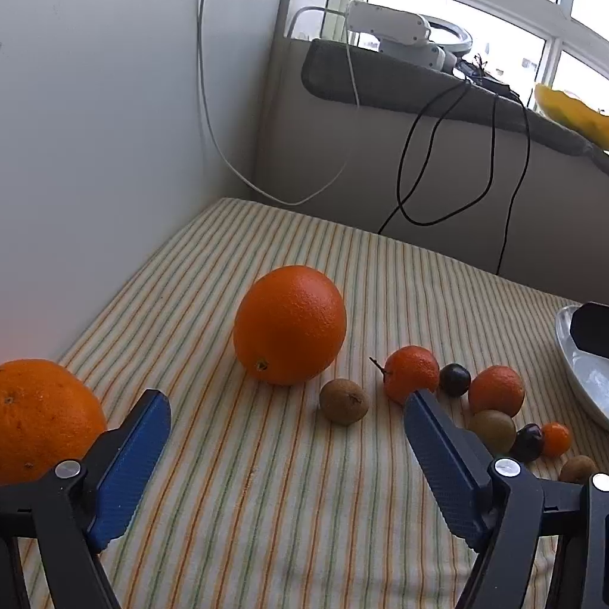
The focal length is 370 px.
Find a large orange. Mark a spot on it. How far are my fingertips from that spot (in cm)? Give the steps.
Where the fingertips would meet: at (287, 391), depth ≈ 13.1 cm
Large orange: at (289, 317), depth ≈ 18.8 cm
Forward = object depth - fingertip depth = 18.8 - 13.1 = 5.7 cm
Right of the fingertips ≈ 0.1 cm
Down from the fingertips ≈ -2.4 cm
Distance = √(forward² + right² + down²) = √(5.7² + 0.1² + (-2.4)²) = 6.2 cm
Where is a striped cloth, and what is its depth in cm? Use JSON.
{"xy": [286, 541], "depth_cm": 13.8}
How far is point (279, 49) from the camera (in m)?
0.409
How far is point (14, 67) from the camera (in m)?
0.099
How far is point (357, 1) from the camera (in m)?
0.393
